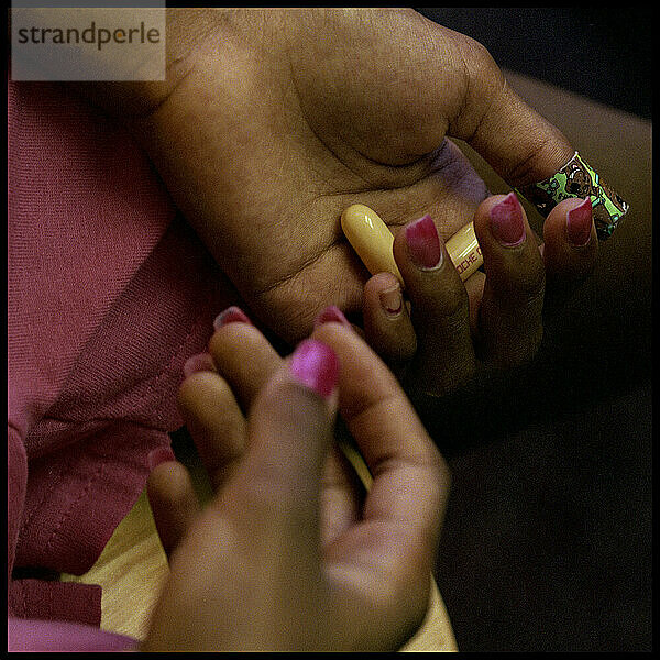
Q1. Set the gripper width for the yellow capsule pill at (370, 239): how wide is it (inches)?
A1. 0.4

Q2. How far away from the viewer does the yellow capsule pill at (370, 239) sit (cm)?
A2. 27.8

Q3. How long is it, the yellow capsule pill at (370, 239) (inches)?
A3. 0.9

